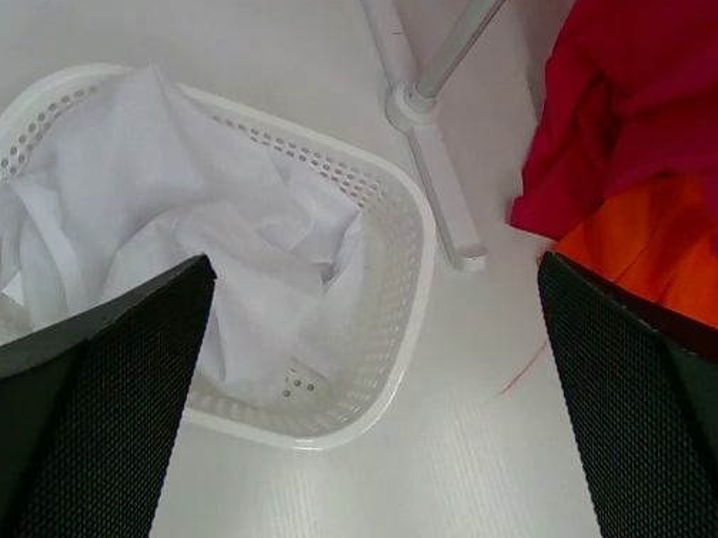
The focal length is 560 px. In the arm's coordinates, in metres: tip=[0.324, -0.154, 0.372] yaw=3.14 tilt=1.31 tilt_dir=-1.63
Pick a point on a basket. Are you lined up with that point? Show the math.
Basket: at (320, 413)
Going straight down, the gripper lands at: (290, 386)
Error right in the image ≈ 0.023 m
Error up in the image ≈ -0.022 m
Image right, in the arm's axes = (cos(yaw), sin(yaw)) = (cos(3.14), sin(3.14)) = (-1.000, 0.002)
Image up, in the arm's axes = (-sin(yaw), cos(yaw)) = (-0.002, -1.000)
Move = error right * image right + error up * image up = 0.023 * (-1.000, 0.002) + (-0.022) * (-0.002, -1.000) = (-0.023, 0.022) m
Target = tip + move = (0.324, -0.154) + (-0.023, 0.022) = (0.301, -0.132) m
Length of the move = sqrt((-0.023)^2 + 0.022^2) = 0.032 m
Lined up (within 0.02 m)? 0.032 >= 0.02, so no
